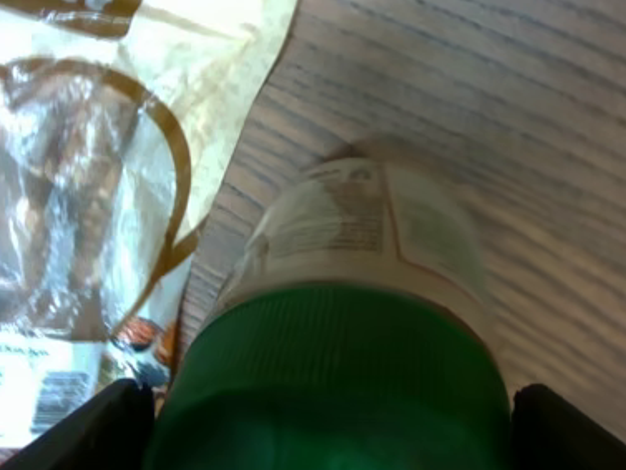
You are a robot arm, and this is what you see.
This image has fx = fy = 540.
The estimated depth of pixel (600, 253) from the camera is 0.192m.
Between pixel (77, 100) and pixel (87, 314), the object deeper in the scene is pixel (87, 314).
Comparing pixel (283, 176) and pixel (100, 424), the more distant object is pixel (283, 176).
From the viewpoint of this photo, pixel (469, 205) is 0.192m away.
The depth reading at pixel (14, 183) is 0.175m.
